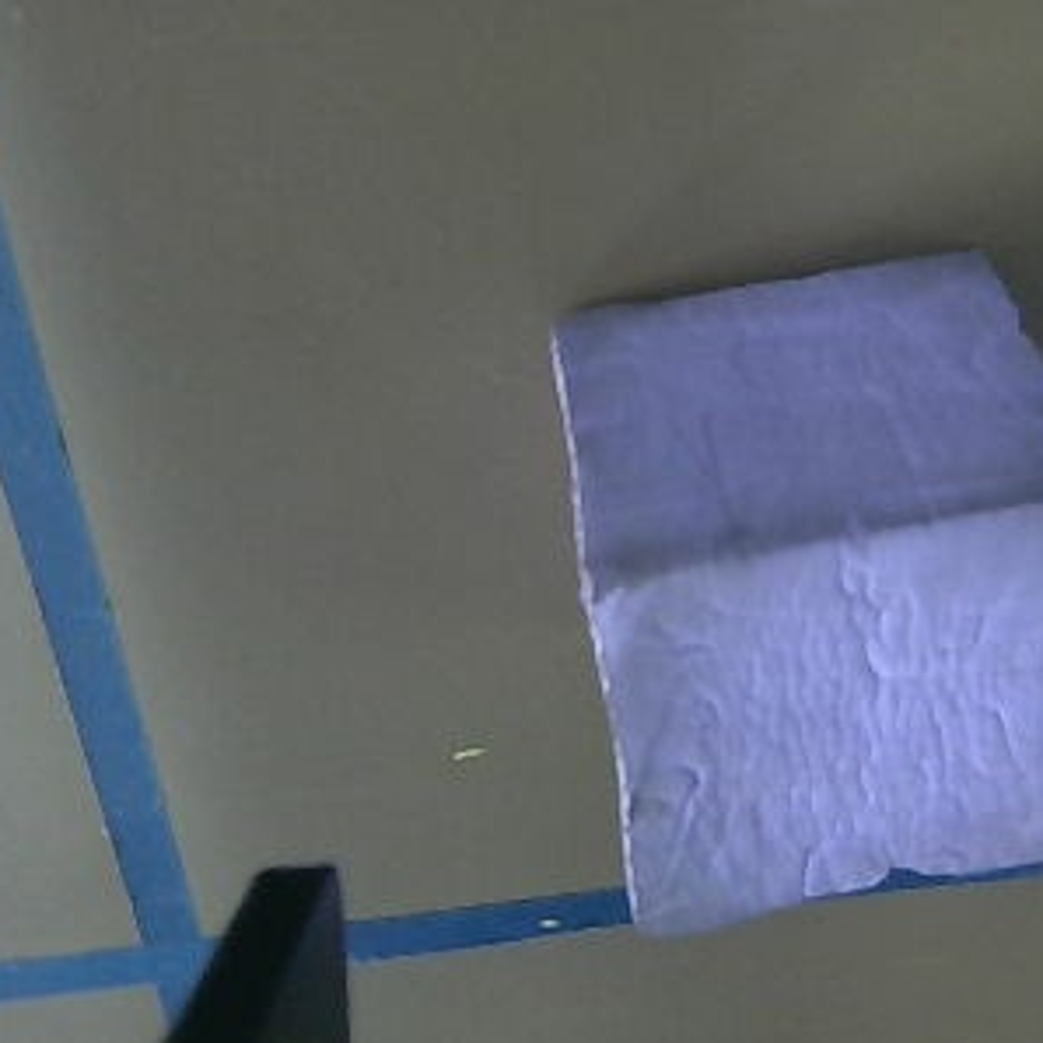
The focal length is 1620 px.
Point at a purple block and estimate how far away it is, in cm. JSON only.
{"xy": [848, 628], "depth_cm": 17.8}
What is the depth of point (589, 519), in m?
0.181
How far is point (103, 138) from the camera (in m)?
0.203
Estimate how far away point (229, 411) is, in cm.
22.5
